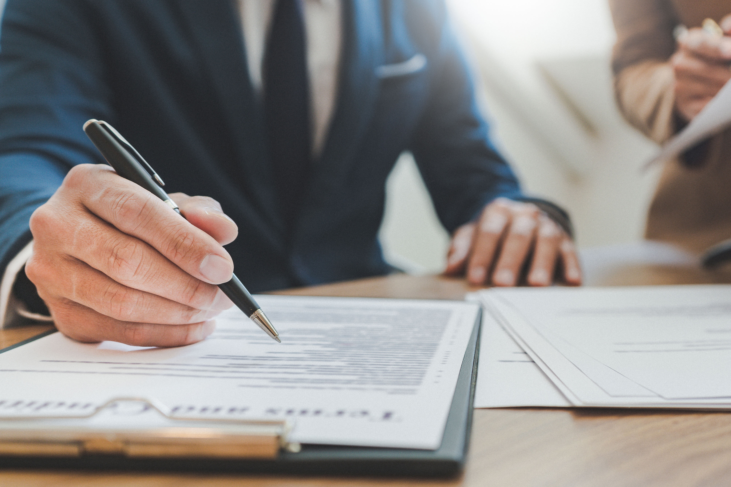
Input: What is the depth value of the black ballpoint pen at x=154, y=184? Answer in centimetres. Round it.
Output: 28 cm
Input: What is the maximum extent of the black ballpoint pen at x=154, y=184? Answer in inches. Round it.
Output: 5 in
